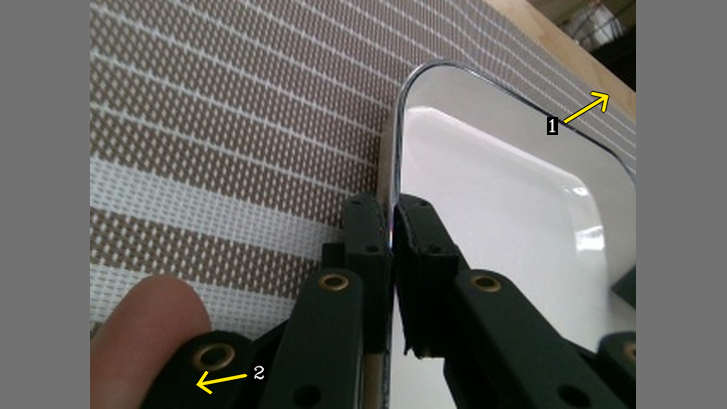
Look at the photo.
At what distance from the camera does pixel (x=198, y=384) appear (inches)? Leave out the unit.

2.0

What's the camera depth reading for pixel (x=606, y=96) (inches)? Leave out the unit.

10.8

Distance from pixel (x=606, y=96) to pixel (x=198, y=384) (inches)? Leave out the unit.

12.5

